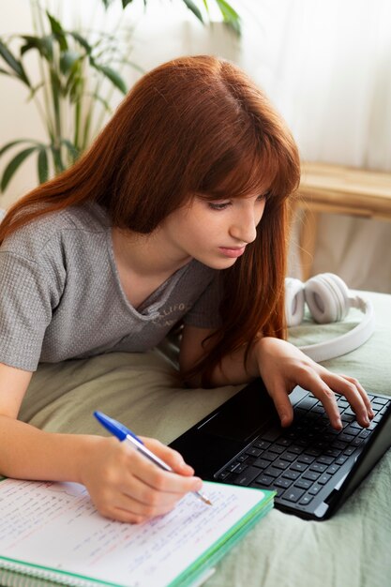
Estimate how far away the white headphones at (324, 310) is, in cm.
133.2
